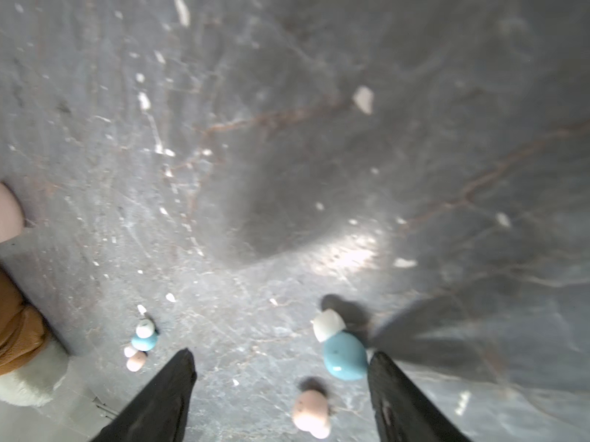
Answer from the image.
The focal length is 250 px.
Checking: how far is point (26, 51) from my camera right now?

4.5 inches from the camera.

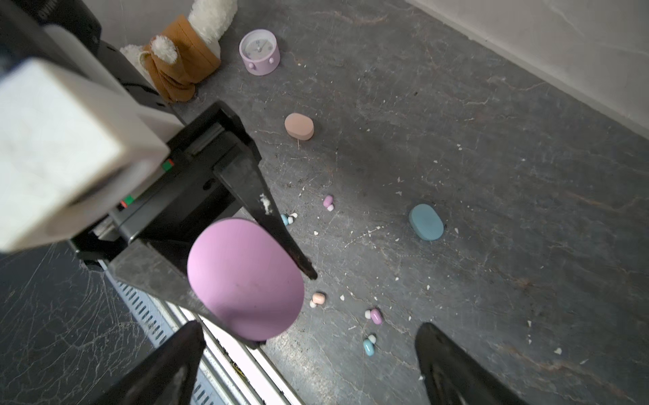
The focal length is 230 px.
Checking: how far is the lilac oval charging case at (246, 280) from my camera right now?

4.1 inches from the camera.

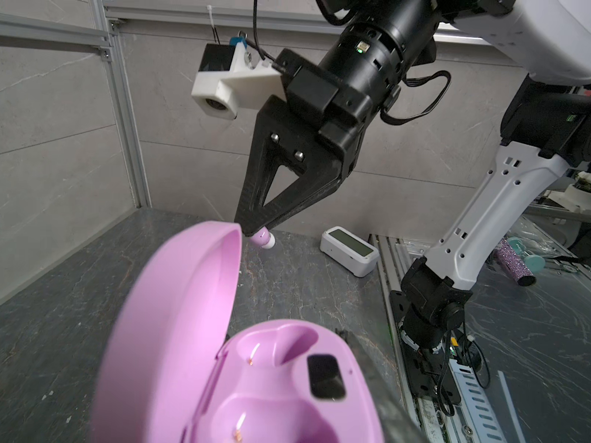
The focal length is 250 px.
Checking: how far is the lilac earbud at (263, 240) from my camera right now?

7.3 inches from the camera.

